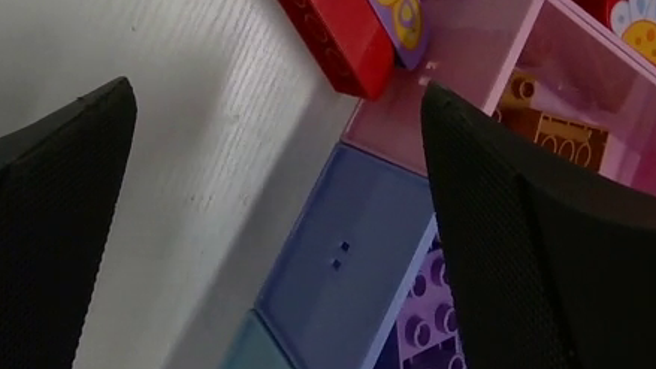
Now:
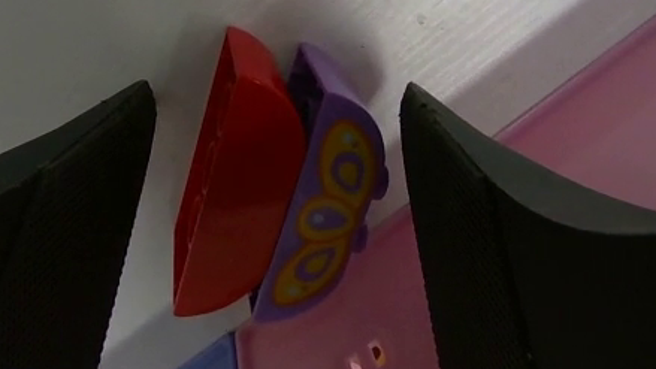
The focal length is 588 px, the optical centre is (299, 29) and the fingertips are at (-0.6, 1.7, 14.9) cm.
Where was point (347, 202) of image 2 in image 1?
out of view
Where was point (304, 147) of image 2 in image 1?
out of view
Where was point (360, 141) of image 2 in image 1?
out of view
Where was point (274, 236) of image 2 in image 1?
[375, 18]
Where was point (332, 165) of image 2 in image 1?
out of view
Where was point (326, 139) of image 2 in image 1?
out of view
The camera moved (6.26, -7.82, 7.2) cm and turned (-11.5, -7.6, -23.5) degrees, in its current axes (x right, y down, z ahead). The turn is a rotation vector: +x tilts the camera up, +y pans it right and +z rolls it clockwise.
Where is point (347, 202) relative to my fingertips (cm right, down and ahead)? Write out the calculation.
Same point in image 1: out of view, so can't triangulate
Depth by eye ≈ 13.7 cm
Right of the camera = (x - centre x) × depth / focal length = (347 - 299) × 13.7 / 588 = 1.1 cm
Down from the camera = (y - centre y) × depth / focal length = (202 - 29) × 13.7 / 588 = 4.0 cm
From the fingertips = (right, down, depth) - fingertips = (1.1, 4.0, 13.7) - (-0.6, 1.7, 14.9) = (1.7, 2.3, -1.2) cm
If I closed now, would that point be between the fingertips? maybe
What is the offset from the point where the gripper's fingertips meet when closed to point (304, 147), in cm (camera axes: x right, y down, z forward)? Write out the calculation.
Same point in image 1: out of view, so can't triangulate
Depth by eye ≈ 12.9 cm
Right of the camera = (x - centre x) × depth / focal length = (304 - 299) × 12.9 / 588 = 0.1 cm
Down from the camera = (y - centre y) × depth / focal length = (147 - 29) × 12.9 / 588 = 2.6 cm
From the fingertips = (right, down, depth) - fingertips = (0.1, 2.6, 12.9) - (-0.6, 1.7, 14.9) = (0.7, 0.9, -2.0) cm
If I closed now, would that point be between the fingertips? maybe
